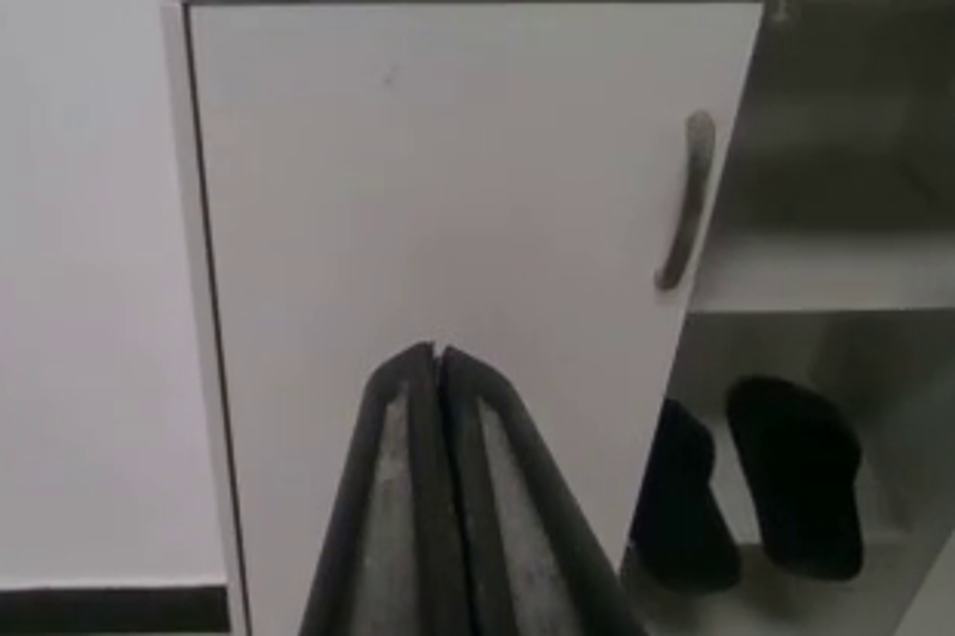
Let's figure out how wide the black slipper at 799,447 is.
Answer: 75 millimeters, roughly.
